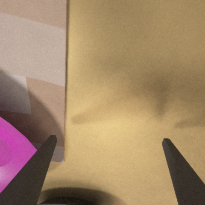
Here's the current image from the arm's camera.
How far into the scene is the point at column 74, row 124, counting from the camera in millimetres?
116 millimeters

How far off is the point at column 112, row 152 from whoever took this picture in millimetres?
137 millimeters

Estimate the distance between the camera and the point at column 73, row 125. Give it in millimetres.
117 millimeters

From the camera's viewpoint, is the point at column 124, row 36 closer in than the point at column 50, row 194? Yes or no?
yes

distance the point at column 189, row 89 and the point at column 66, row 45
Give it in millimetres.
85 millimeters

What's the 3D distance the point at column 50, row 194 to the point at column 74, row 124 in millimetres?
174 millimeters

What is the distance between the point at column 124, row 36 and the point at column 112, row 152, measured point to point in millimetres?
110 millimeters

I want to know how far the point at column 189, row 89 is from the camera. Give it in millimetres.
88 millimeters

